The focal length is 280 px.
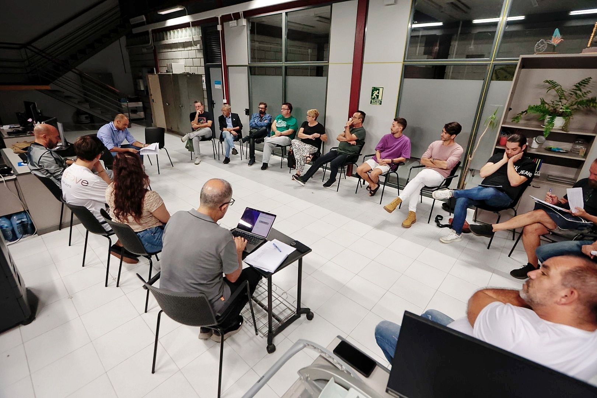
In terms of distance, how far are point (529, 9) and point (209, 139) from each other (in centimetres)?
563

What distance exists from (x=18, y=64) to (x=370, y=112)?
10.2 metres

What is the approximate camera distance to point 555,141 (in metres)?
3.41

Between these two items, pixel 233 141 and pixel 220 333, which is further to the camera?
pixel 233 141

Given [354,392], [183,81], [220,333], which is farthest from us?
[183,81]

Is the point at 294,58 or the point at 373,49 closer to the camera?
the point at 373,49

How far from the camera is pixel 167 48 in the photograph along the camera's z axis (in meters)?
8.40

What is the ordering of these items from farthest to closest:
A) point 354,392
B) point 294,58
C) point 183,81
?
point 183,81, point 294,58, point 354,392

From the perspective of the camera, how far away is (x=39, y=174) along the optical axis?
2879 millimetres

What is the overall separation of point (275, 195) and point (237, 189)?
2.25 feet

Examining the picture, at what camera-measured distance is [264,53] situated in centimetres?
620

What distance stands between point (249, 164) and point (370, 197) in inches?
108

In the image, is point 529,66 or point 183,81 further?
point 183,81

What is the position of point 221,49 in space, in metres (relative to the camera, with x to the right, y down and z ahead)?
(-1.88, -3.62, 6.88)

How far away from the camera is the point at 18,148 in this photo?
12.5 ft

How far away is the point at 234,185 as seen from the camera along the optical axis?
4906mm

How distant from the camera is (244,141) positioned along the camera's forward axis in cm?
609

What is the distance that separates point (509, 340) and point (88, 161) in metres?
3.19

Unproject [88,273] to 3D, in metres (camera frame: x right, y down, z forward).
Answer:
(-2.00, 0.71, 2.69)

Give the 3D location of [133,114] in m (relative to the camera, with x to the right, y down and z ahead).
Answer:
(-5.96, -3.06, 10.22)

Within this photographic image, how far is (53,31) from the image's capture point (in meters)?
8.64

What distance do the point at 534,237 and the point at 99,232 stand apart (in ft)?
13.5

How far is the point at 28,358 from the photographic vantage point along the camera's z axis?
1.91m
